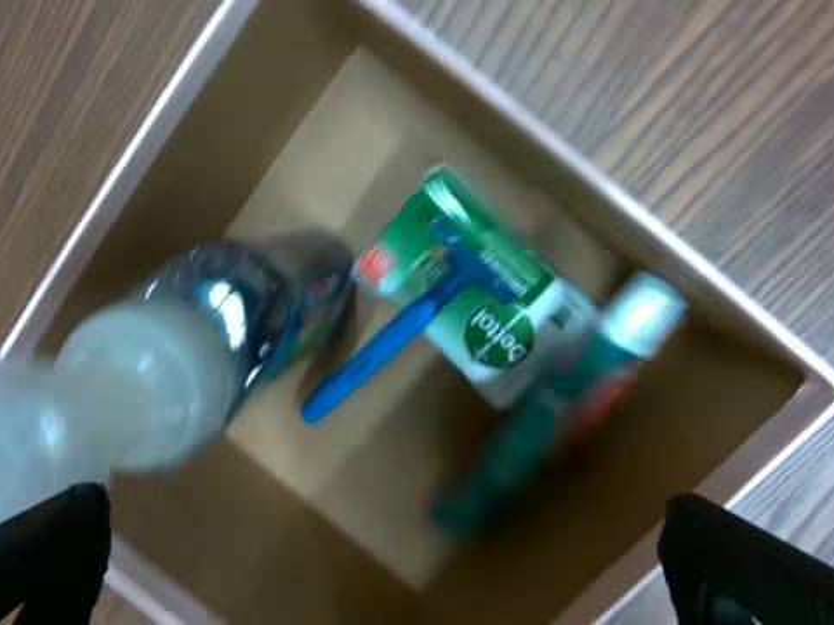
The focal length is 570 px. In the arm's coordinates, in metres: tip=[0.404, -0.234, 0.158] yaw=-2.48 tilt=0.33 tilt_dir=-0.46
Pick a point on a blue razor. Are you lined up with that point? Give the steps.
Blue razor: pixel (388, 339)
Where the gripper would land: (436, 346)
Error right in the picture ≈ -0.018 m
Error up in the picture ≈ 0.004 m
Picture right, in the arm's axes = (cos(yaw), sin(yaw)) = (cos(-2.48), sin(-2.48)) = (-0.789, -0.614)
Picture up, in the arm's axes = (-sin(yaw), cos(yaw)) = (0.614, -0.789)
Move = error right * picture right + error up * picture up = -0.018 * (-0.789, -0.614) + 0.004 * (0.614, -0.789) = (0.017, 0.008) m
Target = tip + move = (0.404, -0.234) + (0.017, 0.008) = (0.421, -0.226) m
Distance to move = sqrt(0.017^2 + 0.008^2) = 0.019 m
Lined up (within 0.02 m)? 0.019 < 0.02, so yes
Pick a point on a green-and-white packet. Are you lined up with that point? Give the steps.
Green-and-white packet: pixel (487, 299)
Where the gripper would land: (436, 346)
Error right in the picture ≈ 0.020 m
Error up in the picture ≈ 0.020 m
Picture right, in the arm's axes = (cos(yaw), sin(yaw)) = (cos(-2.48), sin(-2.48)) = (-0.789, -0.614)
Picture up, in the arm's axes = (-sin(yaw), cos(yaw)) = (0.614, -0.789)
Move = error right * picture right + error up * picture up = 0.020 * (-0.789, -0.614) + 0.020 * (0.614, -0.789) = (-0.004, -0.028) m
Target = tip + move = (0.404, -0.234) + (-0.004, -0.028) = (0.400, -0.262) m
Distance to move = sqrt((-0.004)^2 + (-0.028)^2) = 0.028 m
Lined up (within 0.02 m)? 0.028 >= 0.02, so no
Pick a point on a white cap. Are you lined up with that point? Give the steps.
White cap: pixel (643, 315)
Where the gripper would land: (436, 346)
Error right in the picture ≈ 0.076 m
Error up in the picture ≈ 0.017 m
Picture right, in the arm's axes = (cos(yaw), sin(yaw)) = (cos(-2.48), sin(-2.48)) = (-0.789, -0.614)
Picture up, in the arm's axes = (-sin(yaw), cos(yaw)) = (0.614, -0.789)
Move = error right * picture right + error up * picture up = 0.076 * (-0.789, -0.614) + 0.017 * (0.614, -0.789) = (-0.050, -0.060) m
Target = tip + move = (0.404, -0.234) + (-0.050, -0.060) = (0.354, -0.294) m
Distance to move = sqrt((-0.050)^2 + (-0.060)^2) = 0.078 m
Lined up (within 0.02 m)? 0.078 >= 0.02, so no
